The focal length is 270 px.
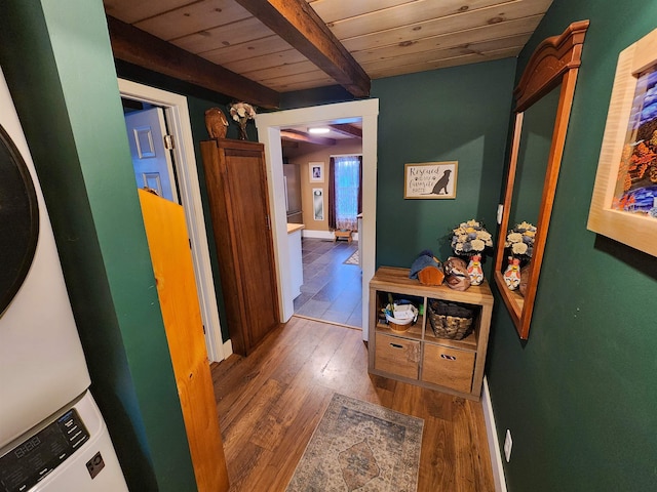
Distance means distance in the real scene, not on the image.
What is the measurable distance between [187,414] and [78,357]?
20.8 inches

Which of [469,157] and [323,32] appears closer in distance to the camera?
[323,32]

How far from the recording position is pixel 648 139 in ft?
1.75

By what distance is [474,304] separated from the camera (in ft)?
6.02

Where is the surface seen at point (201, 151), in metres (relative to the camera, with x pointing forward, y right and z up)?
(1.94, -0.91, 0.68)

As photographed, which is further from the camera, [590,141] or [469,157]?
[469,157]

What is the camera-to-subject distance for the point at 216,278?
222 centimetres

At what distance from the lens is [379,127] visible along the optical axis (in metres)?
2.09

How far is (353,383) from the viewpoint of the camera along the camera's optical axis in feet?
6.70

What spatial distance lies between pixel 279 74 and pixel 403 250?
5.28 feet

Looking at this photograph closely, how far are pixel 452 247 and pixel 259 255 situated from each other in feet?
5.22

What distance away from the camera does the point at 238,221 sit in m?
2.12

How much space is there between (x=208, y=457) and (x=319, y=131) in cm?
429

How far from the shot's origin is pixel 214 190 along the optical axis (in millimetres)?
1993

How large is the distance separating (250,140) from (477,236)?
1.99m

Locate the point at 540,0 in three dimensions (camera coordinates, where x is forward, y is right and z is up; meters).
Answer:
(1.10, 0.86, 1.00)

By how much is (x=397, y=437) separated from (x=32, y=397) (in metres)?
1.69

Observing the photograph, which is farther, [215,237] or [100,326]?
[215,237]

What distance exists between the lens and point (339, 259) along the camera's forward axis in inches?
198

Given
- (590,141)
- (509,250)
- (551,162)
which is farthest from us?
(509,250)

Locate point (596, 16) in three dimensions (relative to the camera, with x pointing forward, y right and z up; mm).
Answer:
(780, 777, 664)

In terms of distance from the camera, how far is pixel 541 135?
1.21 m

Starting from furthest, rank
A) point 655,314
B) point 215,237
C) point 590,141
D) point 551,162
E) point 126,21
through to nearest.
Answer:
point 215,237, point 126,21, point 551,162, point 590,141, point 655,314
